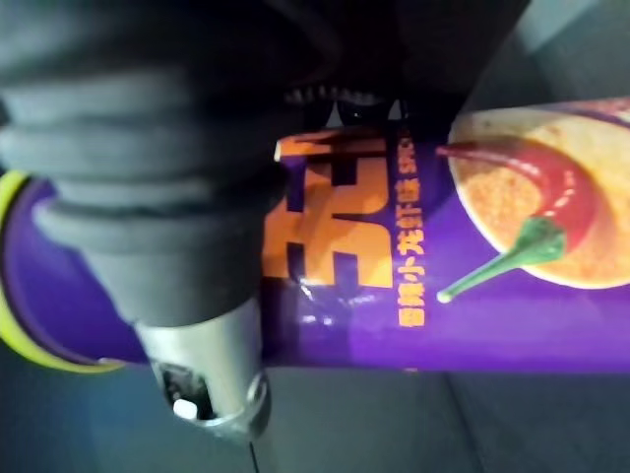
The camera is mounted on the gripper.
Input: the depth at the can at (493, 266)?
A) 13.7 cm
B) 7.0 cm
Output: B) 7.0 cm
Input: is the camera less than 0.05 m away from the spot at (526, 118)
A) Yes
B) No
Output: B) No
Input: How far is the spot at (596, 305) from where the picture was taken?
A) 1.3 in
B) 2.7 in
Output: B) 2.7 in
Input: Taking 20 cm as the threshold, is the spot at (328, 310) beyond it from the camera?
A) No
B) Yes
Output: A) No
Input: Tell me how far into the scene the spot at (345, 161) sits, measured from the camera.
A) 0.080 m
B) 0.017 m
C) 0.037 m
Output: A) 0.080 m
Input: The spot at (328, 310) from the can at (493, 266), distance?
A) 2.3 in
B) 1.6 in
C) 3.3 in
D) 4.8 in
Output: B) 1.6 in
